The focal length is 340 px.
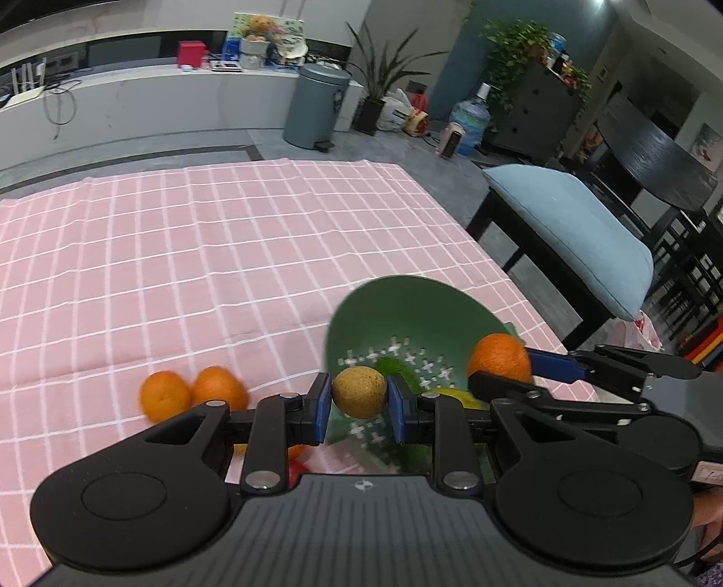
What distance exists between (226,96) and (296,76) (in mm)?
368

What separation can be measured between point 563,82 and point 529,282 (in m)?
2.25

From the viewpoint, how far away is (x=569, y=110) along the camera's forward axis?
8.005 feet

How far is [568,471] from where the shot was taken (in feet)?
0.17

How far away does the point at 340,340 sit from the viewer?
28.2cm

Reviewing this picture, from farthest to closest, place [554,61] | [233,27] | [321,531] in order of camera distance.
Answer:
[554,61] > [233,27] > [321,531]

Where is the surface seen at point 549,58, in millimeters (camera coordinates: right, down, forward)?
(1641, -2120, 2029)

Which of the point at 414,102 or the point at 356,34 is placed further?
the point at 414,102

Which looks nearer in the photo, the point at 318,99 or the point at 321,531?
the point at 321,531

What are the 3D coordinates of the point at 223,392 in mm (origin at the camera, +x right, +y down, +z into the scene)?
(-100, 66, 222)

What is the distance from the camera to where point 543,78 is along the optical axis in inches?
79.03

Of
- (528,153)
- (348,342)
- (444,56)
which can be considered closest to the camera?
(348,342)

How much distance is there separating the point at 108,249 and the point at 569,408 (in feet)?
1.46

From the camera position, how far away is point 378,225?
1.629 ft

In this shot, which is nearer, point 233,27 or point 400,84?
point 233,27

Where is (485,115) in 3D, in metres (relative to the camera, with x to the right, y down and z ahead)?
(0.884, -1.328, 2.033)

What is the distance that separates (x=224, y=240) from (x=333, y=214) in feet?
0.56

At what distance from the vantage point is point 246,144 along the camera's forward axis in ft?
4.60

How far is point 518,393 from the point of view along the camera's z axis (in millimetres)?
162

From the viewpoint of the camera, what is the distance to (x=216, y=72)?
1182 millimetres

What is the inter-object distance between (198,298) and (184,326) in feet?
0.12

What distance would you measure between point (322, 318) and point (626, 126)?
39.20 inches

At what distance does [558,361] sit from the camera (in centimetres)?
19.1
